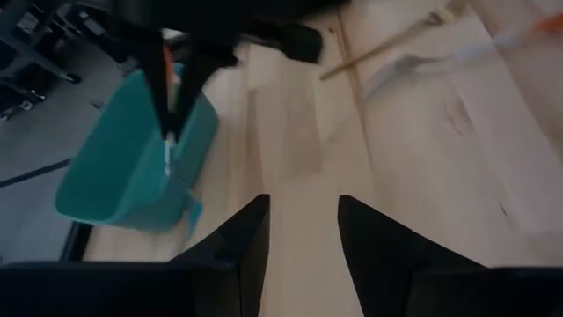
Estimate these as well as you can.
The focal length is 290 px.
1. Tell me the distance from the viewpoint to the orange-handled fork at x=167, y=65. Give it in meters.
Roughly 0.172 meters
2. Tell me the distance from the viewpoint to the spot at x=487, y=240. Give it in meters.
Roughly 0.206 meters
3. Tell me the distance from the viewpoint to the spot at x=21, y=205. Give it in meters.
Roughly 2.160 meters
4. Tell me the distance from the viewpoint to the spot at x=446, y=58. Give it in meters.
Roughly 0.289 meters
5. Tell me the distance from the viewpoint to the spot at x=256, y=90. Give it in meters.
Roughly 0.387 meters
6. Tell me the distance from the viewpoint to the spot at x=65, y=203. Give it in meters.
Roughly 0.326 meters
